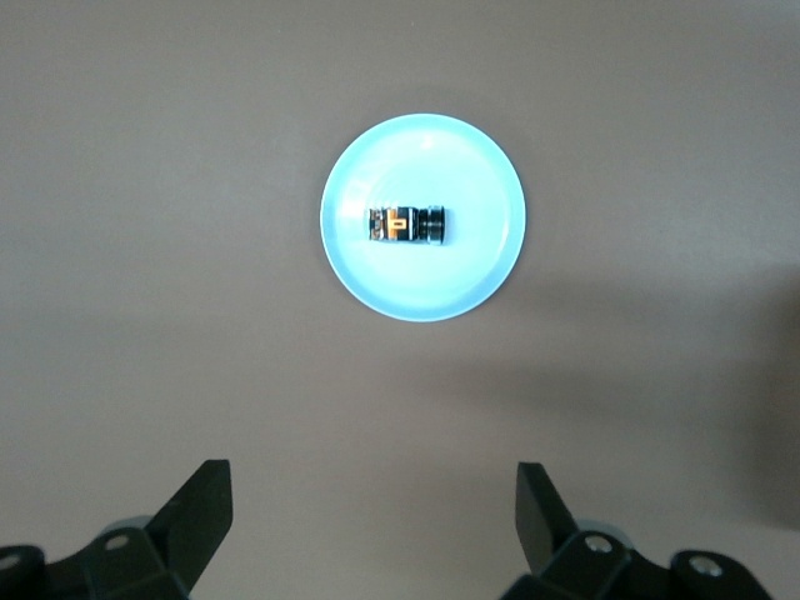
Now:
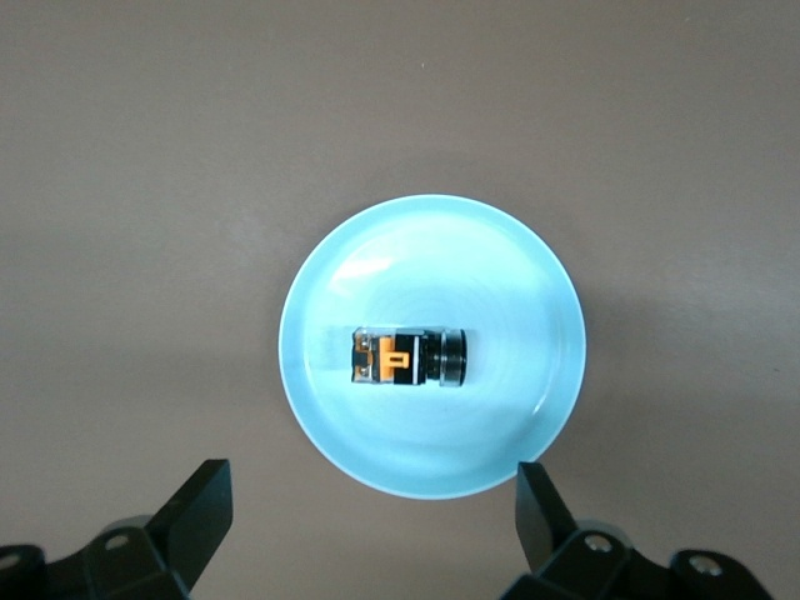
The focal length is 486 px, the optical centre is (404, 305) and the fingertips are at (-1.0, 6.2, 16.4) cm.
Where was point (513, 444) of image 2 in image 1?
[478, 282]
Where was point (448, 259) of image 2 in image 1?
[432, 160]
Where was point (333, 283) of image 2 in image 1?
[354, 179]
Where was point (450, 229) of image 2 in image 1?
[434, 138]
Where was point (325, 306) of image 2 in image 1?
[349, 197]
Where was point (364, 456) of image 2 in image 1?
[378, 293]
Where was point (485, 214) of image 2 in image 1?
[459, 127]
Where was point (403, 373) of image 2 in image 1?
[402, 233]
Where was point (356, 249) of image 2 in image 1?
[370, 155]
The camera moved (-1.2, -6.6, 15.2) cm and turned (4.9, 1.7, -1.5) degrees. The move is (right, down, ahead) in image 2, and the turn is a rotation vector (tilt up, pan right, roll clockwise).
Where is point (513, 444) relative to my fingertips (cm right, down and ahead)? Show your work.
Same point in image 1: (478, 282)
Lens distortion: small
With the camera's turn undone = (478, 282) rotated by (-4.9, -1.7, 1.5) degrees = (463, 325)
Parallax in y = 325 - 444 = -119 px
Pixels from centre = 325 - 305 = 20 px
Depth = (focal length · move down - pixels from centre · move ahead) / parallax = (486 · (-6.6) - 20 · 15.2) / (-119) = (-3207.6 - 304) / (-119) = -3511.6 / (-119) = 29.5 cm
Right of the camera = (x - centre x) · depth / focal length = (513 - 404) · 29.5 / 486 = 6.6 cm
Down from the camera = (y - centre y) · depth / focal length = (444 - 305) · 29.5 / 486 = 8.4 cm
Offset = (right, down, depth) - fingertips = (6.6, 8.4, 29.5) - (-1.0, 6.2, 16.4) = (7.6, 2.2, 13.1) cm
Between the fingers? no
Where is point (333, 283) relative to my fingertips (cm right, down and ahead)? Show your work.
Same point in image 1: (354, 179)
Lens distortion: small
With the camera's turn undone = (354, 179) rotated by (-4.9, -1.7, 1.5) degrees = (343, 221)
Parallax in y = 221 - 283 = -62 px
Pixels from centre = 221 - 305 = -84 px
Depth = (focal length · move down - pixels from centre · move ahead) / parallax = (486 · (-6.6) - (-84) · 15.2) / (-62) = (-3207.6 - (-1276.8)) / (-62) = -1930.8 / (-62) = 31.1 cm
Right of the camera = (x - centre x) · depth / focal length = (333 - 404) · 31.1 / 486 = -4.5 cm
Down from the camera = (y - centre y) · depth / focal length = (283 - 305) · 31.1 / 486 = -1.4 cm
Offset = (right, down, depth) - fingertips = (-4.5, -1.4, 31.1) - (-1.0, 6.2, 16.4) = (-3.5, -7.6, 14.7) cm
Between the fingers? no
